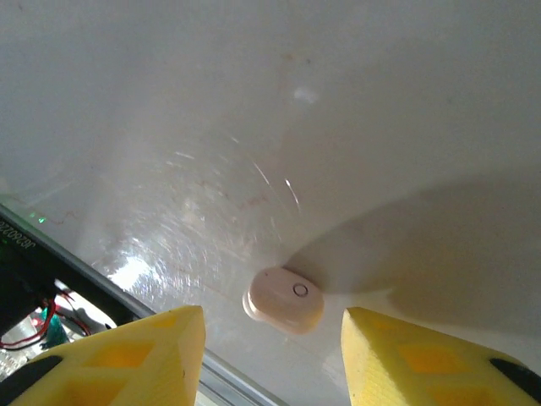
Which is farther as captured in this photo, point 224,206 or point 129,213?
point 129,213

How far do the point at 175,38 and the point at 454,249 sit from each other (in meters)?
0.07

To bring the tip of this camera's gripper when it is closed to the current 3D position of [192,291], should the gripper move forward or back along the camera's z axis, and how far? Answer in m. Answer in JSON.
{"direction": "forward", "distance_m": 0.043}

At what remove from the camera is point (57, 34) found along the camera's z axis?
90 mm

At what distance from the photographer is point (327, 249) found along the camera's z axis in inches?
3.33

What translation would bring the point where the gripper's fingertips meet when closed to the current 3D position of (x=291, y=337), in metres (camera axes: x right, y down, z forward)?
(0.007, 0.014, 0.024)

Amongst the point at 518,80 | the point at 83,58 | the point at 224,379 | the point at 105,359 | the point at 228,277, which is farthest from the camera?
the point at 224,379

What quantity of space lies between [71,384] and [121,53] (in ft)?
0.24

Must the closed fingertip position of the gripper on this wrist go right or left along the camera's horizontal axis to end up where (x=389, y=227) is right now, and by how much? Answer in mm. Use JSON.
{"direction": "right", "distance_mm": 25}

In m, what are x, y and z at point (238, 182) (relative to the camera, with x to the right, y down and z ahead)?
(-0.008, -0.005, 0.087)

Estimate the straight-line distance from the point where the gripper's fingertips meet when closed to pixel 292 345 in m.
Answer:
0.03

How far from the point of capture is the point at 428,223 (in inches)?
2.61

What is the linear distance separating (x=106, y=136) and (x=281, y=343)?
0.10 meters

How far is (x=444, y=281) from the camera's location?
7.2cm

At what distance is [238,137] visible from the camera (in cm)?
7.8

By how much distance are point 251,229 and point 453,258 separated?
51 millimetres

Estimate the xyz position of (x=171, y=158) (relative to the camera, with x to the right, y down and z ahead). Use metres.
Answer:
(-0.028, -0.013, 0.095)

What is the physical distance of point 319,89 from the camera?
2.44 inches

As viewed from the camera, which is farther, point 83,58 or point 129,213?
point 129,213

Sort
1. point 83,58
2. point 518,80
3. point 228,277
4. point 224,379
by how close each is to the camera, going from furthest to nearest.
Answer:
1. point 224,379
2. point 228,277
3. point 83,58
4. point 518,80

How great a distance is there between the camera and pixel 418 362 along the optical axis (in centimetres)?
7.0

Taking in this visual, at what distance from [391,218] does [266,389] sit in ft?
0.41

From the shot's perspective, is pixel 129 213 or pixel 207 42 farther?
pixel 129 213

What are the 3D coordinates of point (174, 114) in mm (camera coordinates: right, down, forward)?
(-24, -23, 85)

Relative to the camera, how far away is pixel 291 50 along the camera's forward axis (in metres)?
0.06

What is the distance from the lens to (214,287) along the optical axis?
0.12m

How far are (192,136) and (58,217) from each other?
12.0 cm
